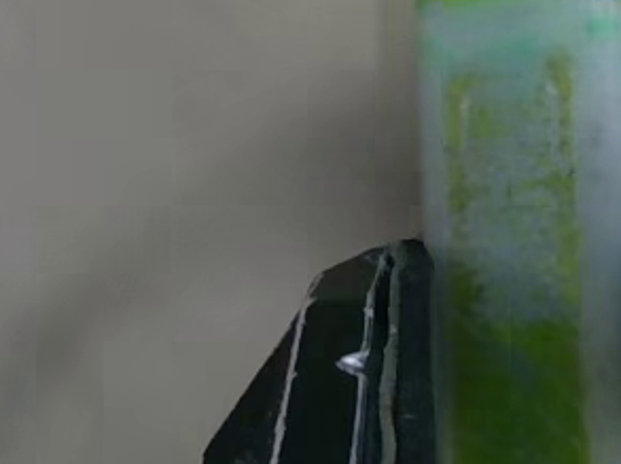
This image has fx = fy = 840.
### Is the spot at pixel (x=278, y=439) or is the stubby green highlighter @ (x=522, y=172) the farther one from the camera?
the stubby green highlighter @ (x=522, y=172)

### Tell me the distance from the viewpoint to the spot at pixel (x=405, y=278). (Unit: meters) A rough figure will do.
0.08 m

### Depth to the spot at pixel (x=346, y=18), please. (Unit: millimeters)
108 mm

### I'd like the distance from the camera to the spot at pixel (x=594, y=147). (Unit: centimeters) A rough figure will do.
8 cm

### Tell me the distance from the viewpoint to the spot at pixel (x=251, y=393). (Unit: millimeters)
70 mm

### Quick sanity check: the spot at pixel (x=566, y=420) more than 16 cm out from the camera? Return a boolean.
false

